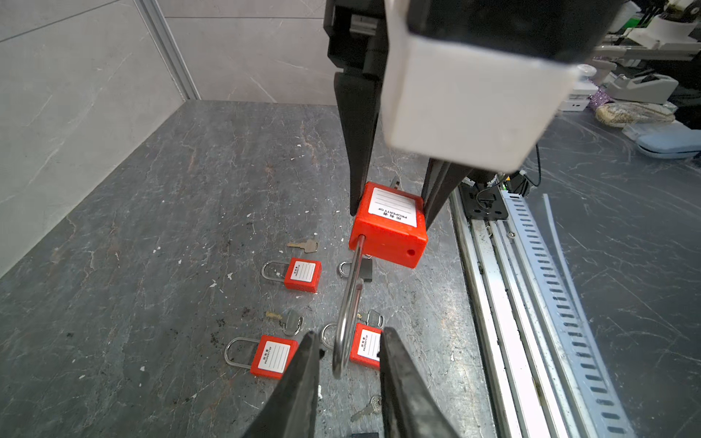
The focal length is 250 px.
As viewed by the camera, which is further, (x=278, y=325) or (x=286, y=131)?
(x=286, y=131)

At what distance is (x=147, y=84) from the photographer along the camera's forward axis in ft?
1.986

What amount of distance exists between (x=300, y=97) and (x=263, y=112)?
5.44 inches

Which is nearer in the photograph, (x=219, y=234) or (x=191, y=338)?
(x=191, y=338)

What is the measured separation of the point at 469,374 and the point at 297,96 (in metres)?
0.751

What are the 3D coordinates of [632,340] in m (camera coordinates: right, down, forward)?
(0.352, 0.141, 0.315)

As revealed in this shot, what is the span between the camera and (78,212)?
0.454 meters

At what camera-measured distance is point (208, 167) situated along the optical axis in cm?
52.7

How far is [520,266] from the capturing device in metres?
0.379

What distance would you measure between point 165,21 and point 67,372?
734 mm

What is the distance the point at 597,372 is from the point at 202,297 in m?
0.509

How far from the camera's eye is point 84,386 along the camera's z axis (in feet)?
0.965

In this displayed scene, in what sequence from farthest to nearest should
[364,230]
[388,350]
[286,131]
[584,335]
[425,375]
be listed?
[286,131]
[584,335]
[425,375]
[364,230]
[388,350]

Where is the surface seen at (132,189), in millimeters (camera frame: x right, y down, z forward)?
(-438, -57, 490)

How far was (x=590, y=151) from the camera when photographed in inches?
21.02

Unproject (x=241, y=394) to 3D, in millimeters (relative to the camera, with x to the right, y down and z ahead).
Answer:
(-125, 187, 289)

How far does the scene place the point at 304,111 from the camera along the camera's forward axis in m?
0.668

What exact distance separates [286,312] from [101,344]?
23.4 centimetres

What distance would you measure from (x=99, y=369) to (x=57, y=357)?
6.2cm

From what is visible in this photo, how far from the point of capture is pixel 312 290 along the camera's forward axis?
356 millimetres

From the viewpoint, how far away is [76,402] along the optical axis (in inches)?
11.24

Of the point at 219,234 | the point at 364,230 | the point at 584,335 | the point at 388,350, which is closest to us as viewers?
the point at 388,350

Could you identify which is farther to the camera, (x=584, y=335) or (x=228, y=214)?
(x=228, y=214)
